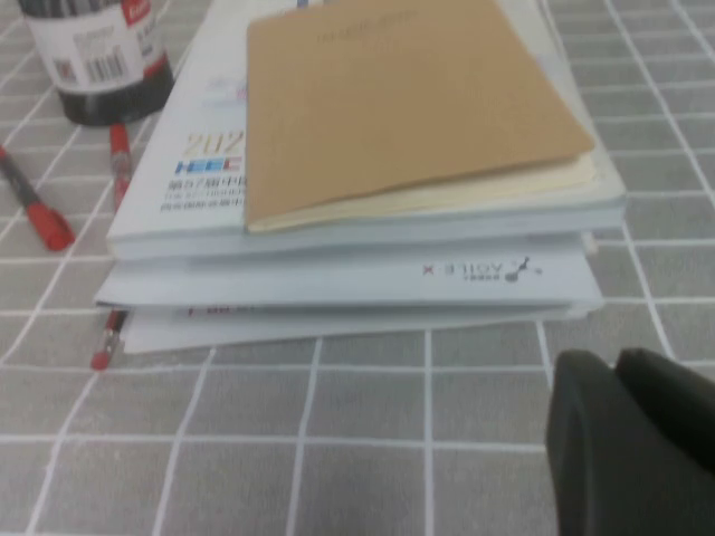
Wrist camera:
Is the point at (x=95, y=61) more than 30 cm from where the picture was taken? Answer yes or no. yes
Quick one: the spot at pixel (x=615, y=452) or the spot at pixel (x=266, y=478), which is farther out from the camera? the spot at pixel (x=266, y=478)
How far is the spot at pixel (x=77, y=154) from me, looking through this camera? 43.4 cm
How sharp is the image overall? Slightly soft and blurry
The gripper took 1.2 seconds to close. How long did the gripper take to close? 1.2 seconds
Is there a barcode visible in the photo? Yes, a barcode is visible.
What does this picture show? A stack of books and papers sits on a grey surface with white grid lines, near some red and black pen-like items and a dark cylindrical container.
